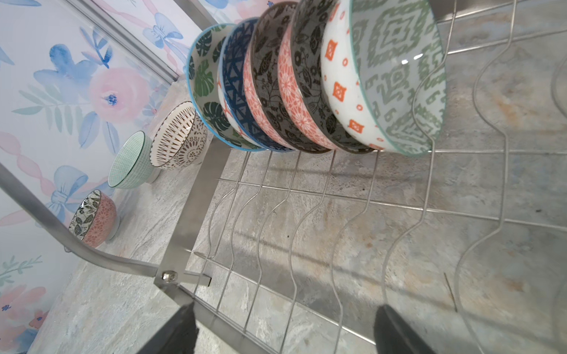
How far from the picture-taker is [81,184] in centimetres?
61.0

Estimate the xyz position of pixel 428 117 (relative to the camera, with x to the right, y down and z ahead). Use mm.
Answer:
(114, -44, 191)

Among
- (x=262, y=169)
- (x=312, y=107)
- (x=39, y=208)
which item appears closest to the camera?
(x=312, y=107)

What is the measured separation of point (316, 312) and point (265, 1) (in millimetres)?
402

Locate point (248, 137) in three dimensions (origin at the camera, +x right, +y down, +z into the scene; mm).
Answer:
(-30, -32, 211)

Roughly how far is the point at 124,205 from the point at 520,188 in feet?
2.049

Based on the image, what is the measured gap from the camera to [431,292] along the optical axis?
0.567ft

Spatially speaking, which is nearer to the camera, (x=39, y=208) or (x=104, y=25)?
(x=39, y=208)

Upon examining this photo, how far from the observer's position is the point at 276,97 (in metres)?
0.182

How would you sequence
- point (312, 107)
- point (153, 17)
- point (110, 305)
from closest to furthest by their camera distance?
1. point (312, 107)
2. point (110, 305)
3. point (153, 17)

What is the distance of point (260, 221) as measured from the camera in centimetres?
29.2

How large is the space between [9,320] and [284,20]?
2.695ft

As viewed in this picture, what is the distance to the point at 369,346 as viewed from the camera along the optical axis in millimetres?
181

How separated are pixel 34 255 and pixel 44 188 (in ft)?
0.480

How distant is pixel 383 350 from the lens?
0.283 ft

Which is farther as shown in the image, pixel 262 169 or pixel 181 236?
pixel 262 169

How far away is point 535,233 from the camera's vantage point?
155 millimetres

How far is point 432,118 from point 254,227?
21.0cm

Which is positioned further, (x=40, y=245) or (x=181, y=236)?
(x=40, y=245)

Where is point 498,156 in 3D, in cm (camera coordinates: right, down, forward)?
(16.2, -1.5, 18.3)

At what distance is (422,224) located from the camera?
19.4 cm

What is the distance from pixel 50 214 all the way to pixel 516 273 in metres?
0.329

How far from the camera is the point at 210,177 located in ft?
0.949
